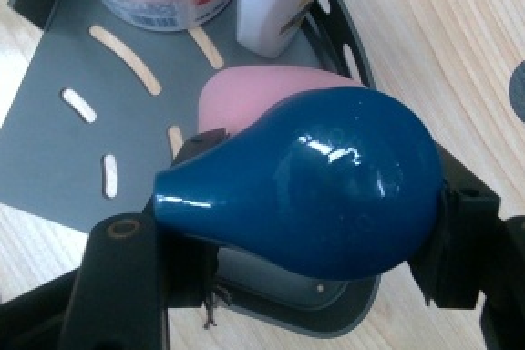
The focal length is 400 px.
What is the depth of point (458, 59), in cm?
25.6
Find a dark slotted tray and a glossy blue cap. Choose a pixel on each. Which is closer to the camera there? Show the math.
Dark slotted tray: pixel (44, 175), depth ≈ 22.6 cm
Glossy blue cap: pixel (312, 194), depth ≈ 7.5 cm
Compare the depths: 7.5 < 22.6
Closer: glossy blue cap
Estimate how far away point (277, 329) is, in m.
0.236
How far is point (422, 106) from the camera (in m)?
0.252
